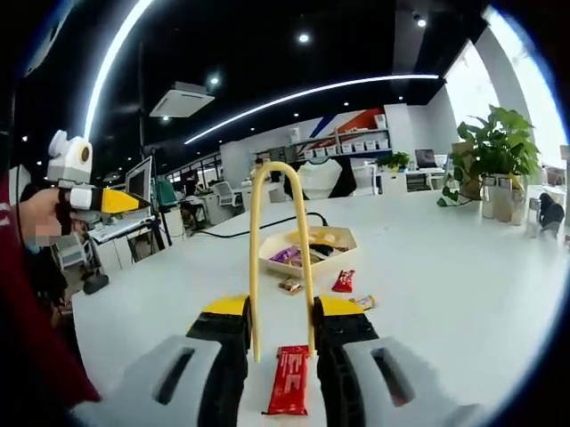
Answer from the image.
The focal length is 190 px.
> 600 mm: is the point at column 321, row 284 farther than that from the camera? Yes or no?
No.
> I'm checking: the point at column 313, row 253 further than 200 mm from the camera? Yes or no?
Yes.
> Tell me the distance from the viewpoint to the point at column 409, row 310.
Approx. 168 mm.
